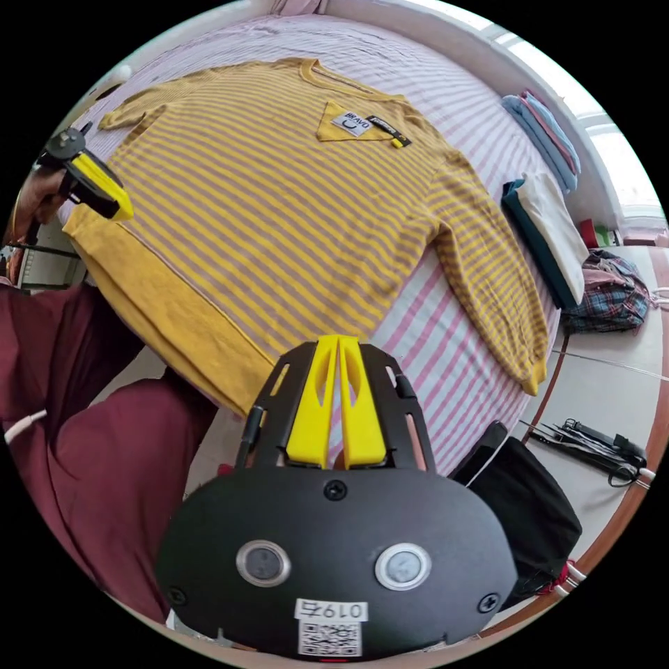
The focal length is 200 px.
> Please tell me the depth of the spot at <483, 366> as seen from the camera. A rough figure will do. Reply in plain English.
Looks like 33cm.
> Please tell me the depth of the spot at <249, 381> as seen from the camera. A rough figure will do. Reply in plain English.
Looks like 24cm.
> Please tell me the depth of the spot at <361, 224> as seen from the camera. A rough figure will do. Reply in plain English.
Looks like 26cm.
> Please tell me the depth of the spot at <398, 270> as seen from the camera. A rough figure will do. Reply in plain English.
Looks like 26cm.
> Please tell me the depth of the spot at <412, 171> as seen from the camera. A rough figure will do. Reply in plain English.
Looks like 26cm.
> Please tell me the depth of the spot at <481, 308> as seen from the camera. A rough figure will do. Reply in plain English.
Looks like 31cm.
